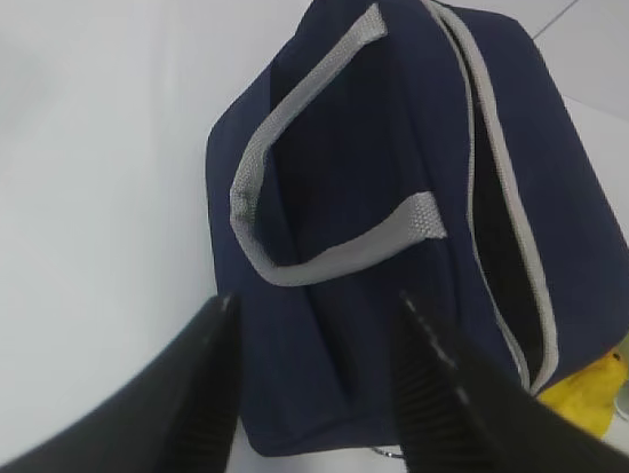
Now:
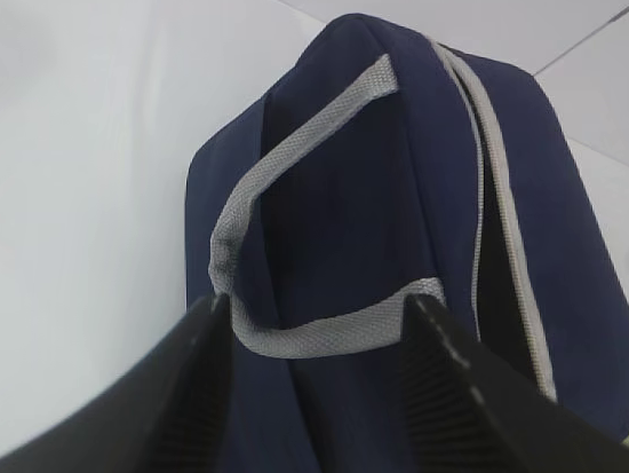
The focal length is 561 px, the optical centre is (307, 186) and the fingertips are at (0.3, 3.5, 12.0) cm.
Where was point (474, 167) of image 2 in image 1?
[463, 101]
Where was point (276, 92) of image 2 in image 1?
[280, 57]
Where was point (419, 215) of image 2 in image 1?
[412, 140]
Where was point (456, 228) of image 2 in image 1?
[448, 151]
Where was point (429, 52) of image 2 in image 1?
[417, 3]
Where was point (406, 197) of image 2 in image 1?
[400, 127]
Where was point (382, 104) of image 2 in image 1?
[374, 48]
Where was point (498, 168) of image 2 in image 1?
[485, 101]
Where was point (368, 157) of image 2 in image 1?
[365, 97]
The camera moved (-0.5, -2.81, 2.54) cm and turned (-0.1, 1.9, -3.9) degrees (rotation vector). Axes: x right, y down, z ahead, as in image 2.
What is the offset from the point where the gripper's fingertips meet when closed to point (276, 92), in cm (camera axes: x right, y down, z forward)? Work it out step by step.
Match in image 1: (280, 57)
Lens distortion: small
Corrected for the turn = (280, 57) rotated by (0.1, -1.9, 3.9) degrees = (270, 54)
Disparity in y = 54 - 92 = -38 px
Pixels from centre = 54 - 186 = -132 px
Depth = (focal length · move down - pixels from centre · move ahead) / disparity = (561 · (-2.81) - (-132) · 2.54) / (-38) = (-1576.41 - (-335.28)) / (-38) = -1241.13 / (-38) = 32.7 cm
Right of the camera = (x - centre x) · depth / focal length = (276 - 307) · 32.7 / 561 = -1.8 cm
Down from the camera = (y - centre y) · depth / focal length = (92 - 186) · 32.7 / 561 = -5.5 cm
From the fingertips = (right, down, depth) - fingertips = (-1.8, -5.5, 32.7) - (0.3, 3.5, 12.0) = (-2.1, -9.0, 20.7) cm
Would the fingertips close on that exact spot? no
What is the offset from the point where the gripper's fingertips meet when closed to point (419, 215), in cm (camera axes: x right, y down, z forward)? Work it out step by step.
Match in image 1: (412, 140)
Lens distortion: small
Corrected for the turn = (412, 140) rotated by (0.1, -1.9, 3.9) degrees = (396, 146)
Disparity in y = 146 - 215 = -69 px
Pixels from centre = 146 - 186 = -40 px
Depth = (focal length · move down - pixels from centre · move ahead) / disparity = (561 · (-2.81) - (-40) · 2.54) / (-69) = (-1576.41 - (-101.6)) / (-69) = -1474.81 / (-69) = 21.4 cm
Right of the camera = (x - centre x) · depth / focal length = (419 - 307) · 21.4 / 561 = 4.3 cm
Down from the camera = (y - centre y) · depth / focal length = (215 - 186) · 21.4 / 561 = 1.1 cm
From the fingertips = (right, down, depth) - fingertips = (4.3, 1.1, 21.4) - (0.3, 3.5, 12.0) = (4.0, -2.4, 9.4) cm
Would the fingertips close on that exact spot? no
